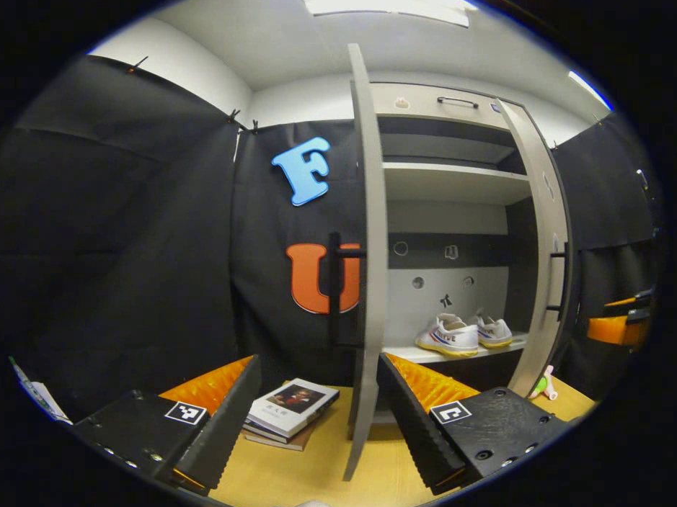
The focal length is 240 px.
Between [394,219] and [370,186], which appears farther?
[394,219]

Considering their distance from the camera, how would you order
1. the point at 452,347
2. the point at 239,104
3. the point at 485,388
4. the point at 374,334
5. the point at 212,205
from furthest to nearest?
the point at 239,104
the point at 212,205
the point at 485,388
the point at 452,347
the point at 374,334

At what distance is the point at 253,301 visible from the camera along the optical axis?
38.87 inches

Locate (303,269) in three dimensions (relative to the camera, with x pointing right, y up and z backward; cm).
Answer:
(-15.1, -8.0, -99.7)

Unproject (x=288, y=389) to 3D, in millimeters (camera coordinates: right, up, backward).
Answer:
(-165, -529, -645)

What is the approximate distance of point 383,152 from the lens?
27.15 inches

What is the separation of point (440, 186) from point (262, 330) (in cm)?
97.6

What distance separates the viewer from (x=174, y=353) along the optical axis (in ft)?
1.98

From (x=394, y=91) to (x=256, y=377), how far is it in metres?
0.69

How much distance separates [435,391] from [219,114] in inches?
52.63

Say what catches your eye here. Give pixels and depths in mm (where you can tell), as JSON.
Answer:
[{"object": "black handle", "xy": [335, 284]}, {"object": "grey shoe cabinet", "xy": [453, 212], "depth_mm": 692}, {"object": "wooden floor", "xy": [313, 464]}]

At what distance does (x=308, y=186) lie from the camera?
104.5 centimetres

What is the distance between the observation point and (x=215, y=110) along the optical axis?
82.4 cm

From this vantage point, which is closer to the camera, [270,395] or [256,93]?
[270,395]

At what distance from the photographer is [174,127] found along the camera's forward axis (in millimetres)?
618

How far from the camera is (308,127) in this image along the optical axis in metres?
1.07

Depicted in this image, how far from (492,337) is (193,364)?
3.247ft

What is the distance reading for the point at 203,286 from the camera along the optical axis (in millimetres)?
802
